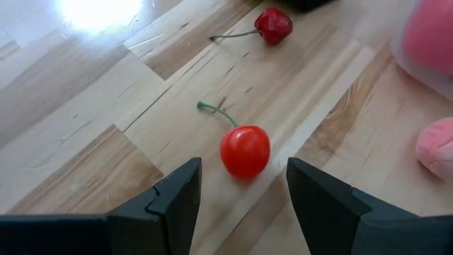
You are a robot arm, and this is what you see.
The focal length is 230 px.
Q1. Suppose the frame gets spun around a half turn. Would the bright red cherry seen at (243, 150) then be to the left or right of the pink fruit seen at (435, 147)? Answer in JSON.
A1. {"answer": "right"}

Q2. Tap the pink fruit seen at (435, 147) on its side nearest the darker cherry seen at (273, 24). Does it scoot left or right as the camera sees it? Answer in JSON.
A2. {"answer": "right"}

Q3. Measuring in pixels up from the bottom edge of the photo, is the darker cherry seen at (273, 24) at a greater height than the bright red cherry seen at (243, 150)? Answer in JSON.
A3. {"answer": "yes"}

